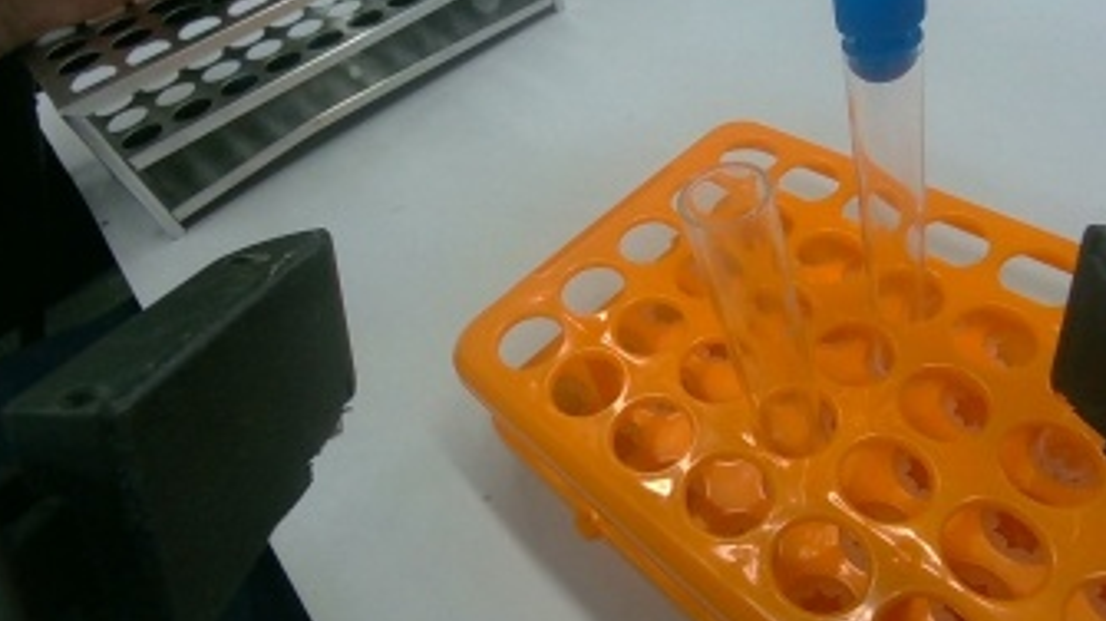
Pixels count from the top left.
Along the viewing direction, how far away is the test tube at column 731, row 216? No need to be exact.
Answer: Maybe 4 inches.
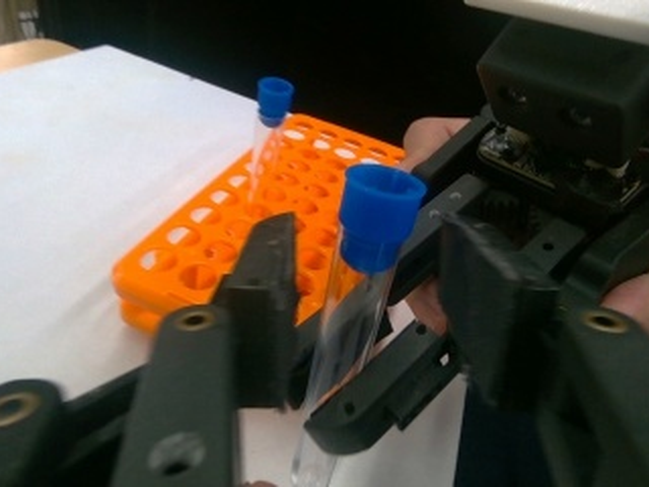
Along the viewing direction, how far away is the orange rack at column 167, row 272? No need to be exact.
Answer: Maybe 8 inches.
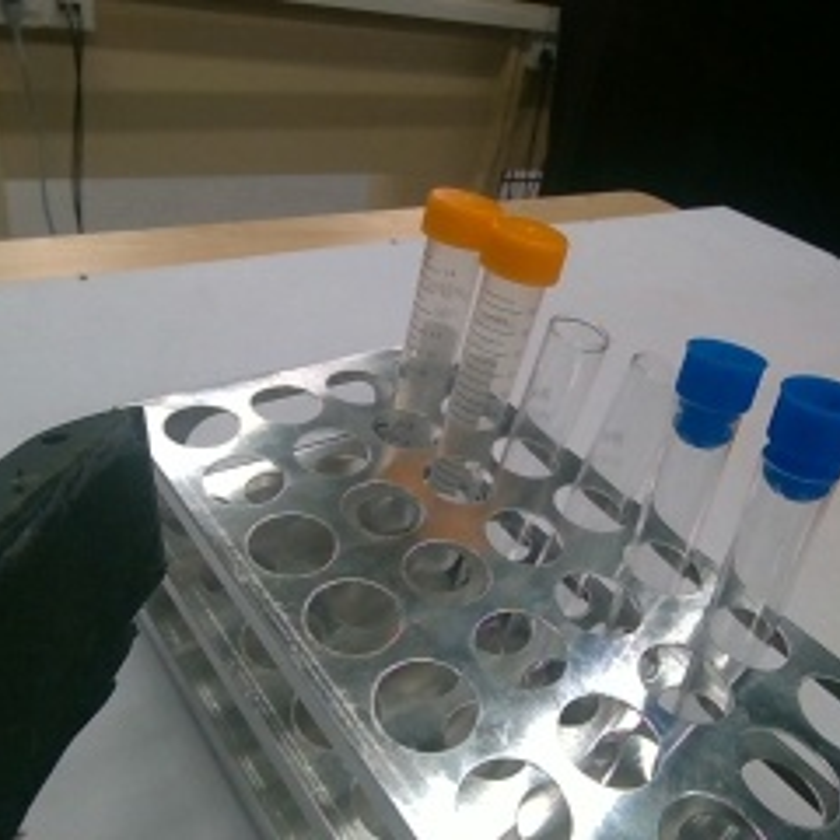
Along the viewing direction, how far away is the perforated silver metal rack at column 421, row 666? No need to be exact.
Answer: Maybe 6 inches.
